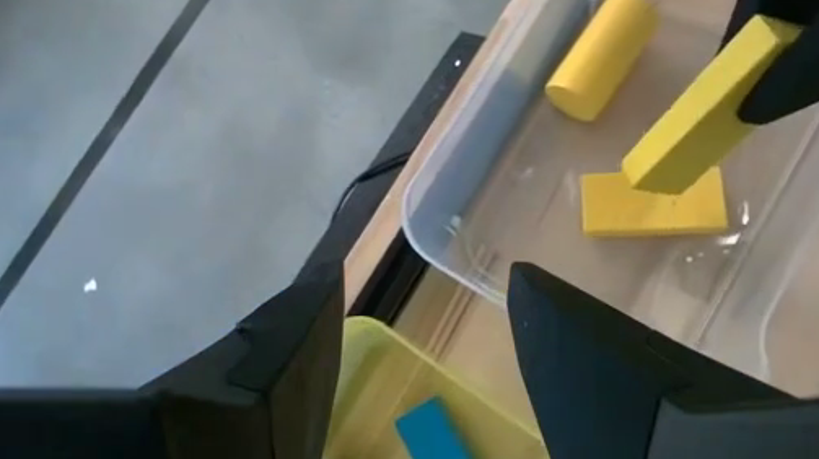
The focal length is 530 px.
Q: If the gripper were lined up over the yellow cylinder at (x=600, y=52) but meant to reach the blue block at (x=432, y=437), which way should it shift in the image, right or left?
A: Left
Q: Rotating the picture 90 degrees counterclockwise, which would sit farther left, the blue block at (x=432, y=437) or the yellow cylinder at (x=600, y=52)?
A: The yellow cylinder
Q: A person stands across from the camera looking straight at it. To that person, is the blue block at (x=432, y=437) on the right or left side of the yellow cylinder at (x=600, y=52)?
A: Right
